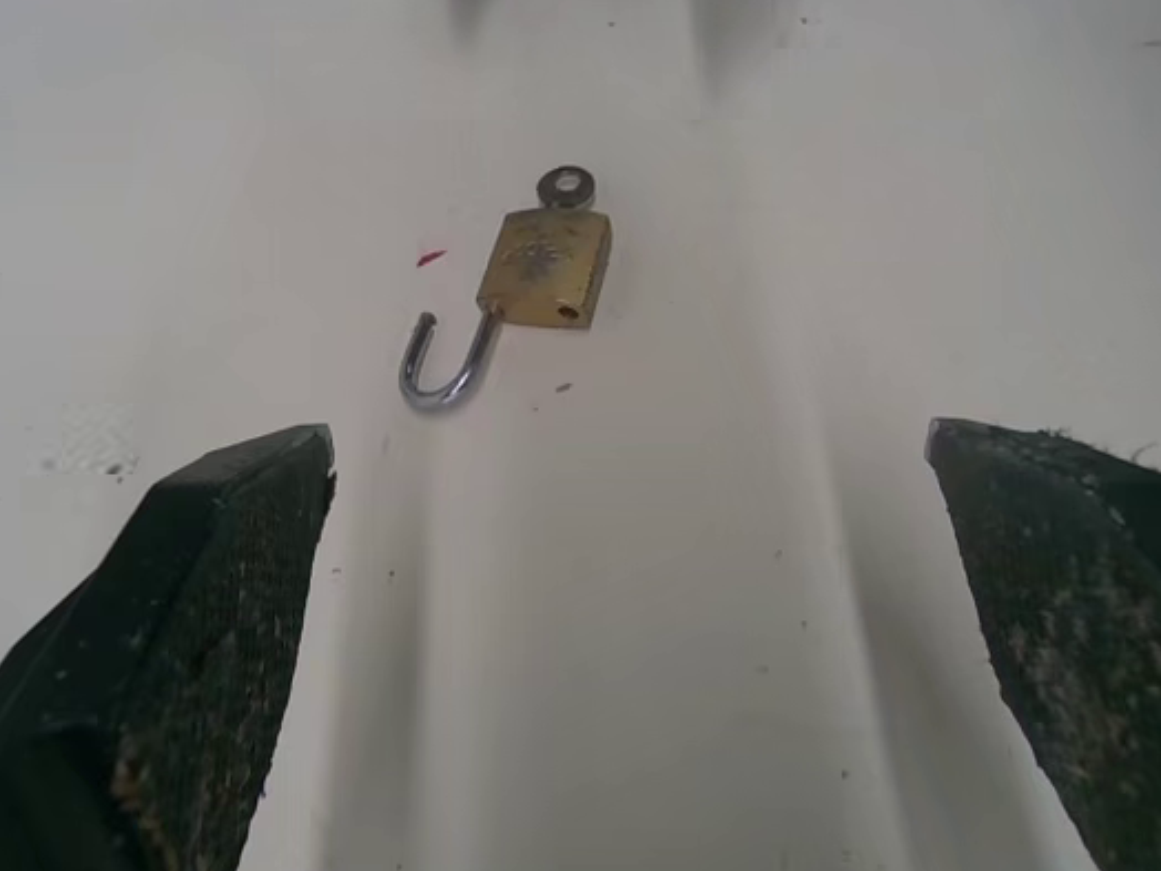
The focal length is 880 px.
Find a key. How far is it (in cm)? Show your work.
Position in the image: (563, 187)
Endpoints: (537, 188), (594, 188)
Size in pixels = 594 - 537 = 57 px
Physical size ~ 1.3 cm
Depth = focal length * physical size / size in pixels = 880 * 1.3 / 57 = 20.1 cm
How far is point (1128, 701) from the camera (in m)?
0.068
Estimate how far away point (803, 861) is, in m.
0.121
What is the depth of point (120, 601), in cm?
6.4
